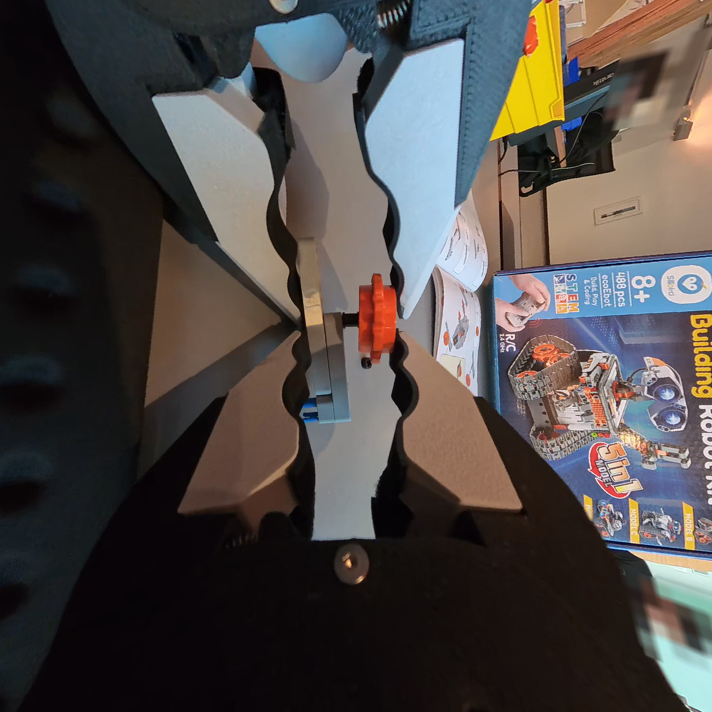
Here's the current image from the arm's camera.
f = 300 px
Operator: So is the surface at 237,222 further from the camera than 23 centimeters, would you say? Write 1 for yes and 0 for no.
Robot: 0
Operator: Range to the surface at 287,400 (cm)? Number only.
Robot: 9.4
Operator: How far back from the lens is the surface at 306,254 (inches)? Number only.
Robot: 4.8
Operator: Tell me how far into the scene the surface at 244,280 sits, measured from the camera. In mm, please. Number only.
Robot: 134
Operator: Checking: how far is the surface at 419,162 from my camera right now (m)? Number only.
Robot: 0.085
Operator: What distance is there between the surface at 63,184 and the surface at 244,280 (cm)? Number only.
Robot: 6.4
